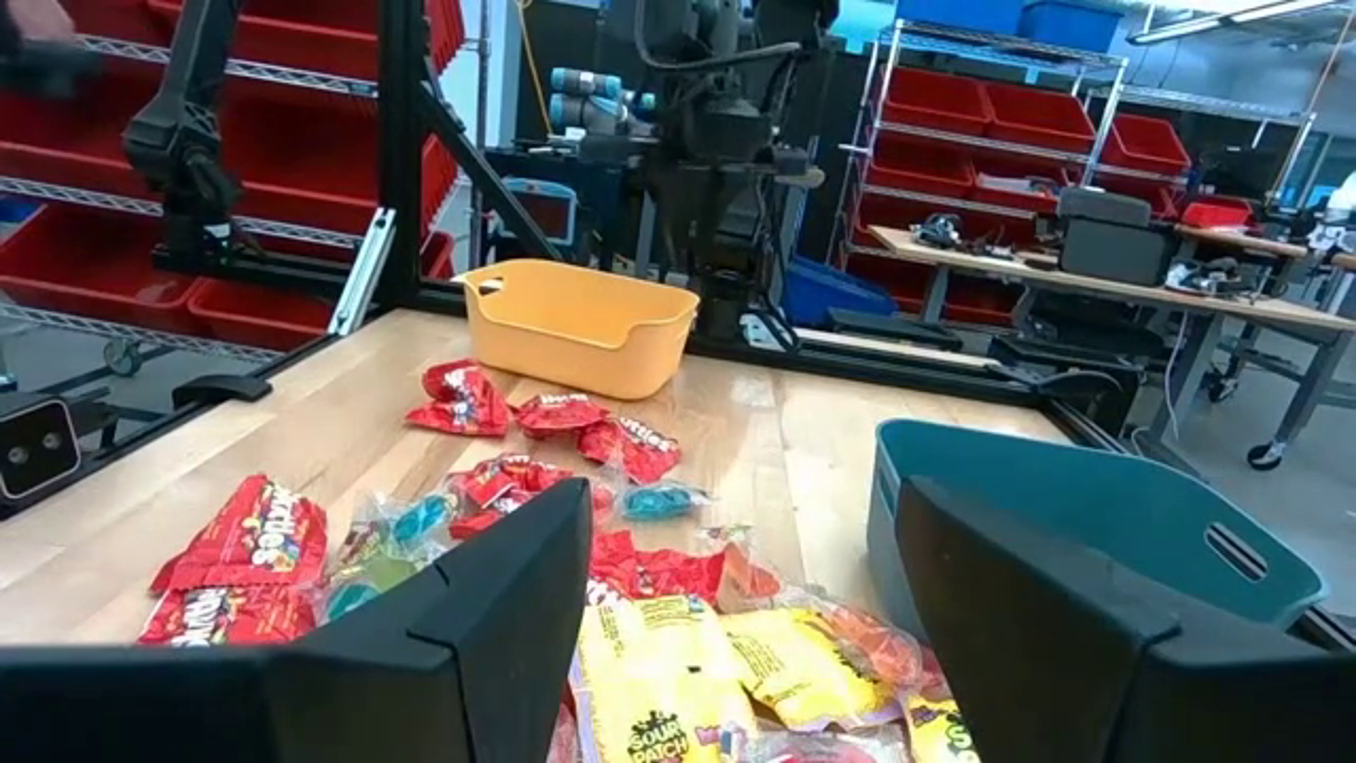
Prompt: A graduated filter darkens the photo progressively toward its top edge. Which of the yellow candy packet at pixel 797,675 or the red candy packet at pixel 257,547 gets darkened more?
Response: The red candy packet.

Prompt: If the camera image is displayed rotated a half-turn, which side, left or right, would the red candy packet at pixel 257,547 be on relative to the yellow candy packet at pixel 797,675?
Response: Right.

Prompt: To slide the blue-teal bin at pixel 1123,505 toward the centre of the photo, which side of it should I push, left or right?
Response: Right.

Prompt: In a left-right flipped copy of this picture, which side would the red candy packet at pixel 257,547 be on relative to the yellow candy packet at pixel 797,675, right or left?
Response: Right.

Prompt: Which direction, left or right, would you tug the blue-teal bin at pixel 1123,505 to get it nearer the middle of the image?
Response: Left.

